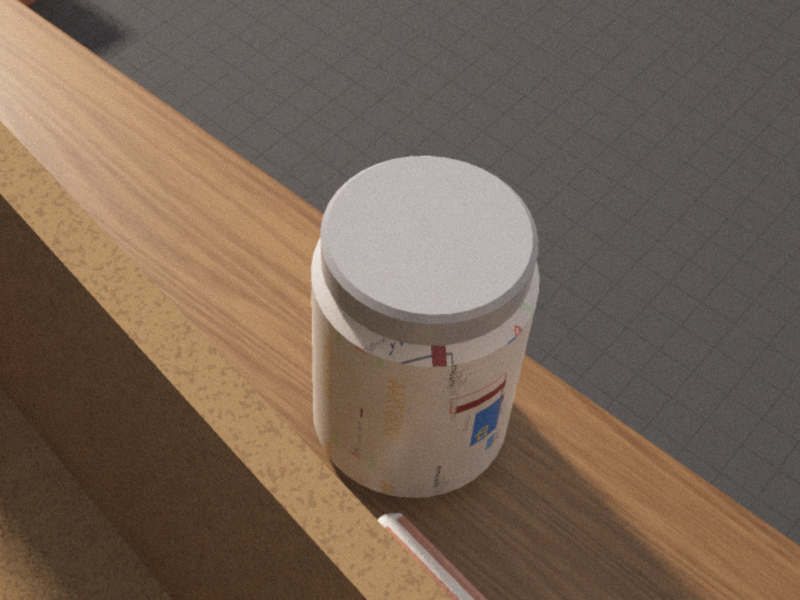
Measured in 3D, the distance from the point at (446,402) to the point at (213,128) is 111 cm.
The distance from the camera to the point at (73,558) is 41 cm.
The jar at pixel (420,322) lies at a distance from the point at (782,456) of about 95 cm.
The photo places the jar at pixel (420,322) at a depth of 35 cm.
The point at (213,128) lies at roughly 144 cm from the camera.
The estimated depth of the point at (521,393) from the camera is 47 cm.
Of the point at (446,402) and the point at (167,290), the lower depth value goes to the point at (446,402).
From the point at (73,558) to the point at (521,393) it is 18 cm.
